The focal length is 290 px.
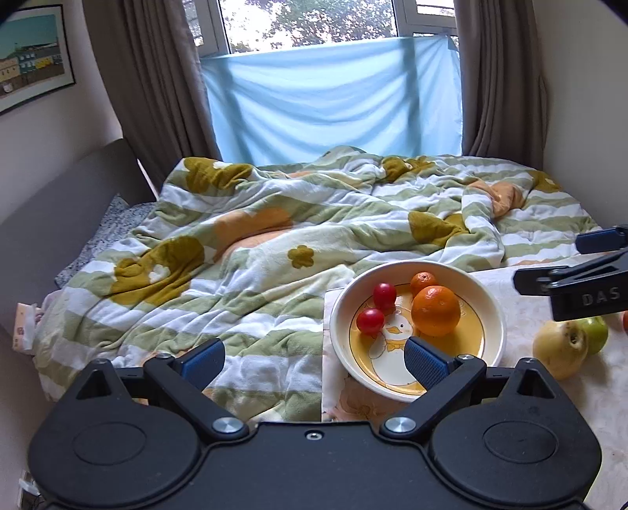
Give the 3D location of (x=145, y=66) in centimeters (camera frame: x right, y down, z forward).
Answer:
(-75.2, -93.0, 89.6)

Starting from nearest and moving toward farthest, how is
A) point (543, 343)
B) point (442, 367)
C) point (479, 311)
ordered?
point (442, 367) < point (543, 343) < point (479, 311)

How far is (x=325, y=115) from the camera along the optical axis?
4.197 feet

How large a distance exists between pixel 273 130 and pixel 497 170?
3.492 ft

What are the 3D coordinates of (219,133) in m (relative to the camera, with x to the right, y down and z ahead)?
(-0.487, -0.733, 1.338)

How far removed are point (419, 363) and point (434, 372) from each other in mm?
15

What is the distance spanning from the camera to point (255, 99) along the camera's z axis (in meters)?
1.225

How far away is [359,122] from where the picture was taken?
129.3 centimetres

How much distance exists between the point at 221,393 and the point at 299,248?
38.5 cm

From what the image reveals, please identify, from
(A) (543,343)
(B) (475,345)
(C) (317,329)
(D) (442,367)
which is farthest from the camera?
(C) (317,329)

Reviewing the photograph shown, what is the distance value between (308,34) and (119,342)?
1433mm

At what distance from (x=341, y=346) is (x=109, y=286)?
66.8 centimetres

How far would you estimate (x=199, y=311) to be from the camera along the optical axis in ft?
2.192

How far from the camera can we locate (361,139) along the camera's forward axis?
4.420 ft

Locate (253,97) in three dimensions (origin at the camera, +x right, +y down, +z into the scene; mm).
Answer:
(-294, -866, 1220)

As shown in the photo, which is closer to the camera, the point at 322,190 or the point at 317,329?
the point at 317,329

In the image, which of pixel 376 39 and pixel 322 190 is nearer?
pixel 322 190

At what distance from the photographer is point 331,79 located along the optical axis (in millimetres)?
1159

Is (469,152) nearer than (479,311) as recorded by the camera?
No

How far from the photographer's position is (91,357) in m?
0.551

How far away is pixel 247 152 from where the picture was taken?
1.413 m

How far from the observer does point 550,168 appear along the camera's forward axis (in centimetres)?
100.3

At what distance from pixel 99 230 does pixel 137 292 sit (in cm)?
46.9
